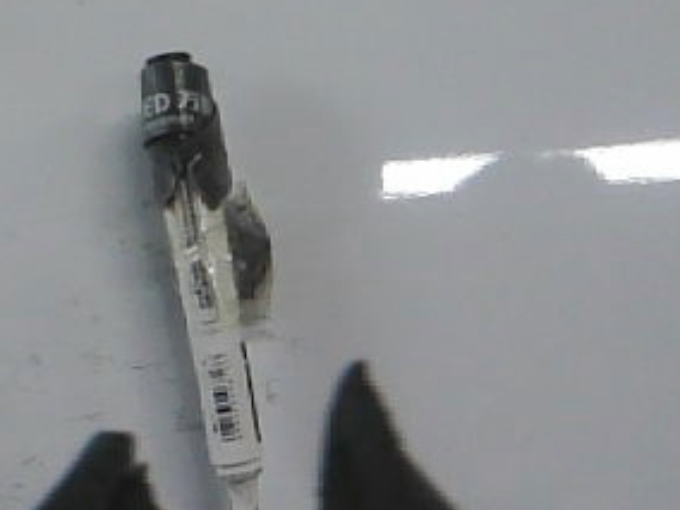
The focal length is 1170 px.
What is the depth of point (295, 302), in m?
0.339
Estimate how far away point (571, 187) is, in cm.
33.5
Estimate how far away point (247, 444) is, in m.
0.315
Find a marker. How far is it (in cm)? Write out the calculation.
Location: (216, 238)
Edges: (178, 53), (263, 466)
Apparent size = √((263 - 178)² + (466 - 53)²) = 422 px
Actual size ≈ 11.3 cm
Depth = focal length × actual size / apparent size = 1170 × 11.3 / 422 = 31.3 cm
